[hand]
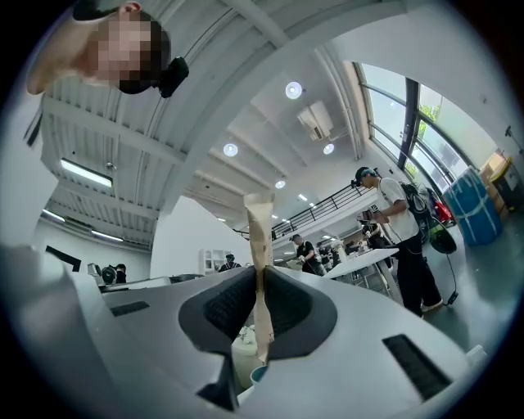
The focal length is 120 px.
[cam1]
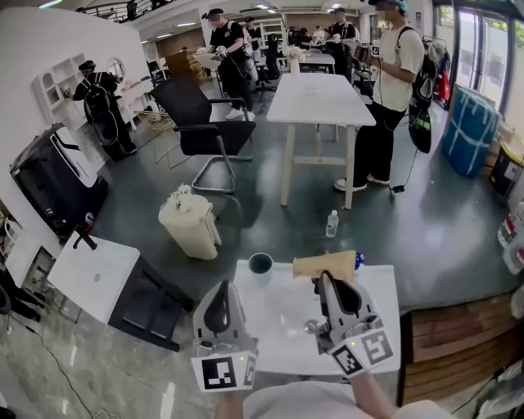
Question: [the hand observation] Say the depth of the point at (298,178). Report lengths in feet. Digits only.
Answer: 21.7

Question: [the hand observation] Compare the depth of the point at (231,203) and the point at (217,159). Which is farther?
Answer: point at (231,203)

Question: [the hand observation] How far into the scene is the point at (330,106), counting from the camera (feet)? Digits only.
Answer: 11.7

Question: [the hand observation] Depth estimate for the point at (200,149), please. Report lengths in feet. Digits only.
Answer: 4.4

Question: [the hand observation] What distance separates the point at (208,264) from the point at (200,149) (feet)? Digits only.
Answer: 9.6

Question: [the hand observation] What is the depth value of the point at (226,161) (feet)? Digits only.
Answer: 17.7

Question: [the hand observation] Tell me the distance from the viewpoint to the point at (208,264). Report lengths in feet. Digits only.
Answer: 10.0

